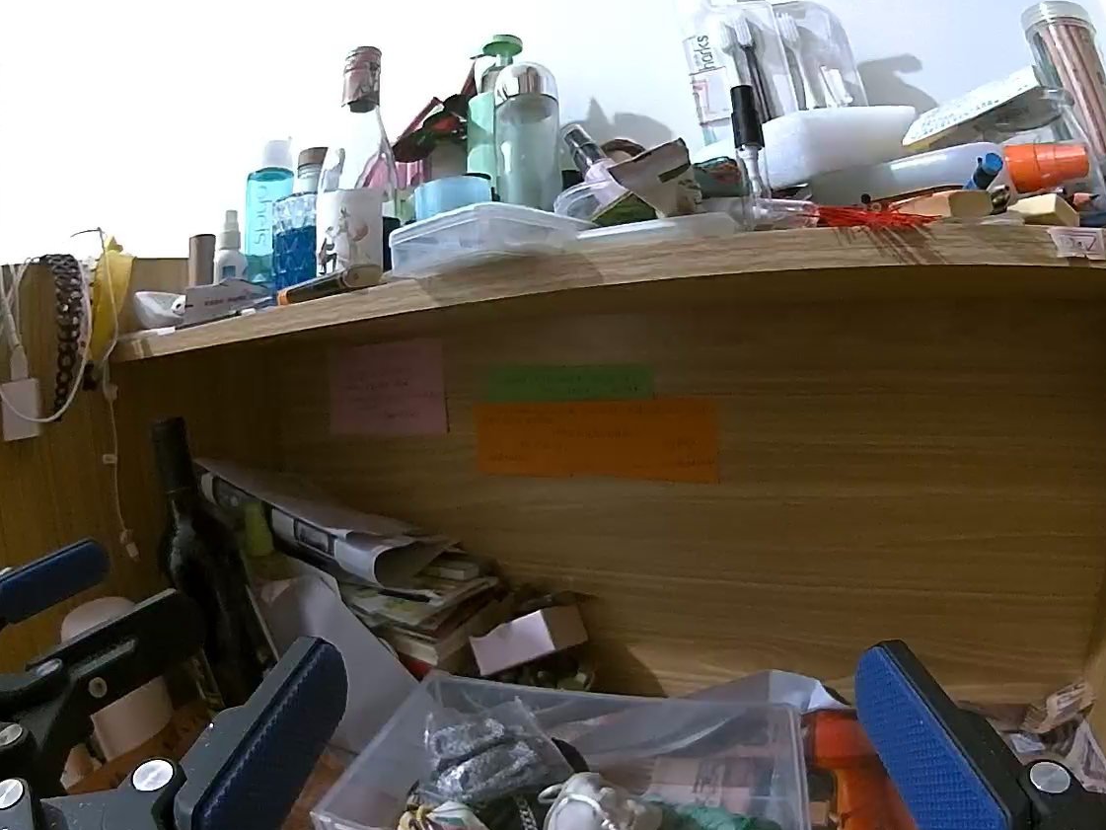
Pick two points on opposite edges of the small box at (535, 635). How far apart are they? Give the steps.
Real size ≈ 9.5 cm
Edges: (474, 657), (581, 619)
Apparent size = √((581 - 474)² + (657 - 619)²) = 114 px
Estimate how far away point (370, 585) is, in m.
0.445
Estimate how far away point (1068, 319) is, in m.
0.321
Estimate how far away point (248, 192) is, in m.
0.415
